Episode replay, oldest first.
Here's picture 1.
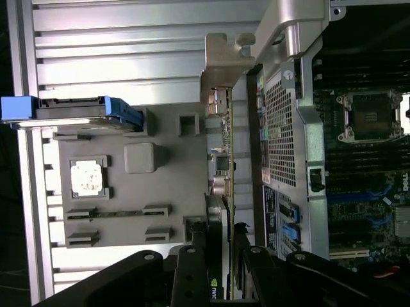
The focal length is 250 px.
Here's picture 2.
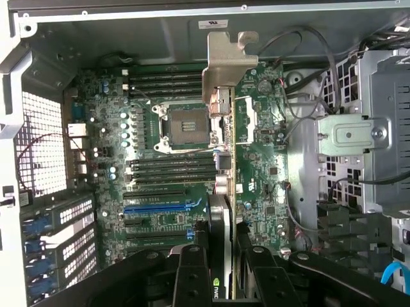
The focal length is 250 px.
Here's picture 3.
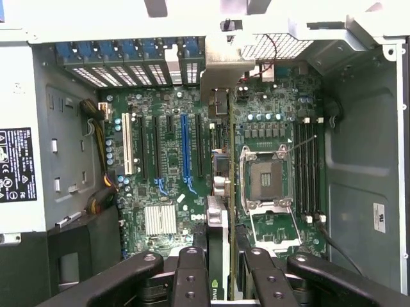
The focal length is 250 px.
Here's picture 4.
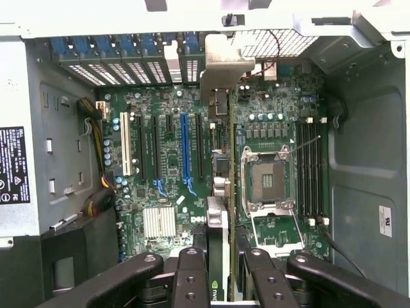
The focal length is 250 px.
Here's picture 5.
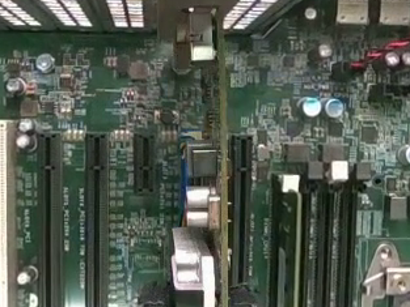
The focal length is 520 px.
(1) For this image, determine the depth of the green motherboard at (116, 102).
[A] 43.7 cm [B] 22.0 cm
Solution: B
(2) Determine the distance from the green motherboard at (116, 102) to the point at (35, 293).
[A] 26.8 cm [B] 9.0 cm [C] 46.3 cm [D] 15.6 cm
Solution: B
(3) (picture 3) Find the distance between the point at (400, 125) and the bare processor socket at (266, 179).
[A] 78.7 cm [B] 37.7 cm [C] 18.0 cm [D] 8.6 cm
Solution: C
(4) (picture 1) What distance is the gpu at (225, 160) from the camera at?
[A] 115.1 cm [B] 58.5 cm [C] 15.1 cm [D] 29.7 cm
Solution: C
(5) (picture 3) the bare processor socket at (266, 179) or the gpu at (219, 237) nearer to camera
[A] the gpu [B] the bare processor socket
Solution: A
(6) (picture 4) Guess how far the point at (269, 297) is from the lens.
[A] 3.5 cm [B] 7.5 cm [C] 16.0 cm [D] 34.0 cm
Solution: B
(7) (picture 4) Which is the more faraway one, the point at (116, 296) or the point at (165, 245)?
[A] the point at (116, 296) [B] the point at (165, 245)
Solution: B
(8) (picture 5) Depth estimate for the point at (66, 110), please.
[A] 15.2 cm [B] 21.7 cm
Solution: B
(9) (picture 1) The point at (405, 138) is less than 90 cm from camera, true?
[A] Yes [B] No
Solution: A
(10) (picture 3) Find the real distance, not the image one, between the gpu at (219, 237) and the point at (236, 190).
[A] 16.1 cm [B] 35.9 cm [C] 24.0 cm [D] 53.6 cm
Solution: C
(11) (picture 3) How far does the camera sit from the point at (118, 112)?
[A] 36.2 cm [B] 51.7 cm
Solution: A
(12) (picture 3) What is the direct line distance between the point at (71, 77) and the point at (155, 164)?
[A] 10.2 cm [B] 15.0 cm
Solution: B
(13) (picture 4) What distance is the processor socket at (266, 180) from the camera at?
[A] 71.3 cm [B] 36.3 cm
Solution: B
